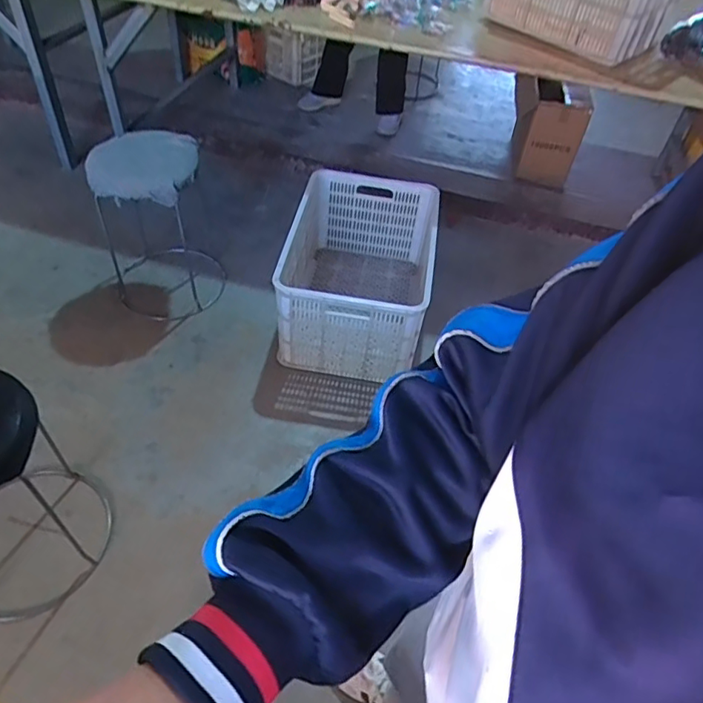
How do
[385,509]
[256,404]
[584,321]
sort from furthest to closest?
[256,404] > [385,509] > [584,321]

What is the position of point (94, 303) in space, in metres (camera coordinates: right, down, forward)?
(-0.781, -0.145, 1.725)

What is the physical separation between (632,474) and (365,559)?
0.464ft

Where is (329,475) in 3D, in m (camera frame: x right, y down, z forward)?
(-0.012, 0.070, 0.318)

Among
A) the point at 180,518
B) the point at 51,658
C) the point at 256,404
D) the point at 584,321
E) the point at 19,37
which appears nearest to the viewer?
the point at 584,321

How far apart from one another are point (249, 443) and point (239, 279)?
64.1cm

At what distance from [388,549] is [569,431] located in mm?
122

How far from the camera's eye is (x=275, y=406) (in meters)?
1.550

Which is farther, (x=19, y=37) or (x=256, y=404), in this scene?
(x=19, y=37)

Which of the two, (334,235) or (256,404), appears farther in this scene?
(334,235)

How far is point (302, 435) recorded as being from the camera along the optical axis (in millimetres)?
1501

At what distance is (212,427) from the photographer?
59.07 inches

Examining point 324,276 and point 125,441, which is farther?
point 324,276

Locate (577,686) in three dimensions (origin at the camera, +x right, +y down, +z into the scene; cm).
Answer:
(8.4, 12.4, 21.1)

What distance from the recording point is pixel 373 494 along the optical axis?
311 millimetres

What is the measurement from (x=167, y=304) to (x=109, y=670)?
40.09 inches

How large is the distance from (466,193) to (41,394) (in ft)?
5.600

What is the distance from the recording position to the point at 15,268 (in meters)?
1.808

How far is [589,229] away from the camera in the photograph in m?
2.150

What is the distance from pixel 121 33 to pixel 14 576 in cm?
162.2

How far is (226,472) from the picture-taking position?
141.9cm

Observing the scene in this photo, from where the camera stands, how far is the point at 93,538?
1.272 meters

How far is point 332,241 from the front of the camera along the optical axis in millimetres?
1955
